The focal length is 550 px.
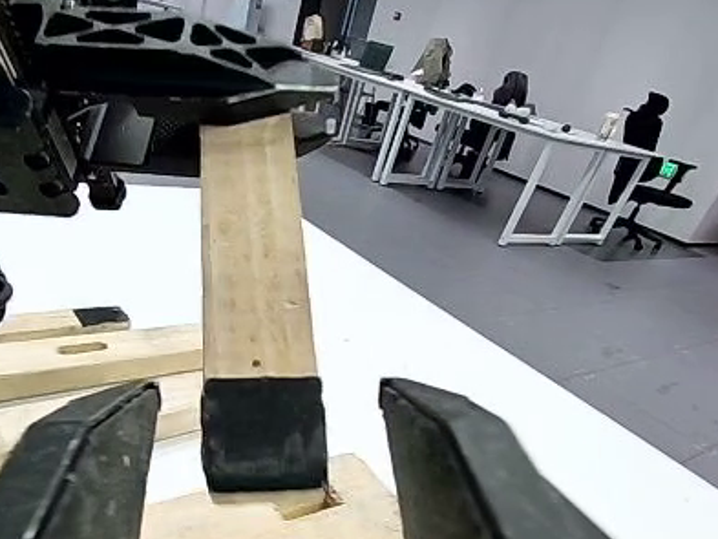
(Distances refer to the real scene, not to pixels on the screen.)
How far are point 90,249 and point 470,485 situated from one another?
513 mm

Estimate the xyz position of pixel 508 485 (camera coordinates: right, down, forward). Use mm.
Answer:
(17, 25, 64)

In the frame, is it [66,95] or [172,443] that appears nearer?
[66,95]

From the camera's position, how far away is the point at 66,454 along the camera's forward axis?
0.202 ft

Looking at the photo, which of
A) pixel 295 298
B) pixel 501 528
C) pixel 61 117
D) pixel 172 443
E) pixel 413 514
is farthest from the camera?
pixel 172 443

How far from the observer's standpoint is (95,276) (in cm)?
46.0

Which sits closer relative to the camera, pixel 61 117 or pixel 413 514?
pixel 413 514

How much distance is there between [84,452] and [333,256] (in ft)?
1.933

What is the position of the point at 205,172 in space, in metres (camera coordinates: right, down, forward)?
(-0.043, -0.027, 0.157)

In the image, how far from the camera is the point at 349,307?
538 millimetres

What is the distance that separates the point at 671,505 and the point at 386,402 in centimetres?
38.3

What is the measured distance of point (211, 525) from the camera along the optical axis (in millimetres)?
225

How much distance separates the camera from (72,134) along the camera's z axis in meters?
0.177

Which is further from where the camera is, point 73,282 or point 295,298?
point 73,282

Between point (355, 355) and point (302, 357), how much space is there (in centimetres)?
34.0

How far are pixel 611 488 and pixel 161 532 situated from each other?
0.309 m

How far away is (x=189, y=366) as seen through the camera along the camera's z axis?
1.174ft

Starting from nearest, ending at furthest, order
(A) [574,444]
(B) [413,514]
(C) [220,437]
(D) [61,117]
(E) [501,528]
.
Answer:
1. (E) [501,528]
2. (B) [413,514]
3. (C) [220,437]
4. (D) [61,117]
5. (A) [574,444]

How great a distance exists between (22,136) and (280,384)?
108mm

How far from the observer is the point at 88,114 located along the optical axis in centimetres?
18.3

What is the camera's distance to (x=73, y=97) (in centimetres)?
16.6

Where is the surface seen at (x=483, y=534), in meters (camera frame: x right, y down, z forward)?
(0.014, 0.029, 0.059)

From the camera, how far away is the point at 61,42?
158 mm
